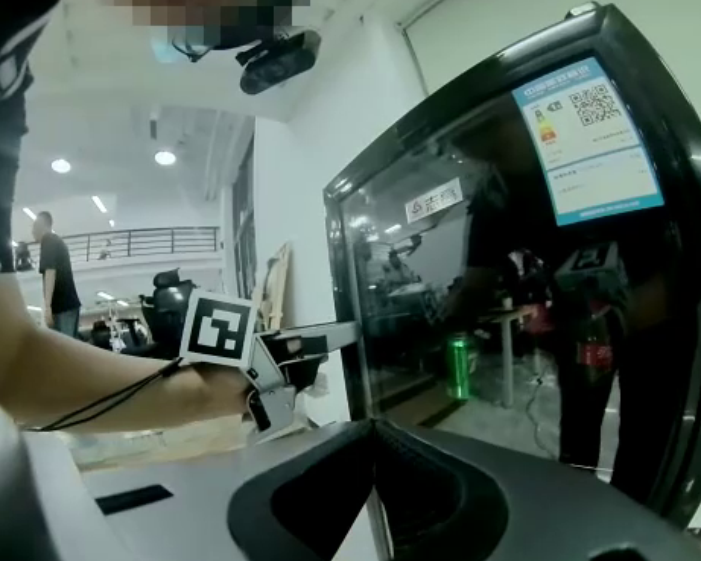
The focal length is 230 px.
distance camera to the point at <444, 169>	18.9 centimetres.
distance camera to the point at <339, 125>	135.0 centimetres.
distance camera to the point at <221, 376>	19.8 centimetres.
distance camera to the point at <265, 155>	260.5 centimetres.
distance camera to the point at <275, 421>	20.2 centimetres.
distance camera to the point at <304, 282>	172.8 centimetres.
